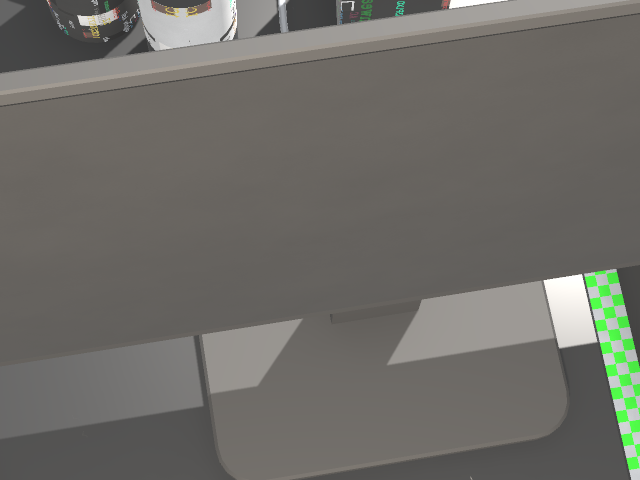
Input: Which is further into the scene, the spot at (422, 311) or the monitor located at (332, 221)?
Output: The spot at (422, 311)
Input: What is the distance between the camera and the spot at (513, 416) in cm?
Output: ~83.8 centimetres
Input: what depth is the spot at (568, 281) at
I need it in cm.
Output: ~87.6 centimetres
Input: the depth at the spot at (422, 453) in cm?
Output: ~83.0 centimetres
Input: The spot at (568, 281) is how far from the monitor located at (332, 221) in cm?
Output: ~29.0 centimetres
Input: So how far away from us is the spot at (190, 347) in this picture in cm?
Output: ~85.8 centimetres
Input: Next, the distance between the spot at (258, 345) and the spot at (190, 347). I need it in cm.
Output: ~4.4 centimetres
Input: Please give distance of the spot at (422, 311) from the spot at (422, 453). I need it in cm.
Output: ~8.9 centimetres
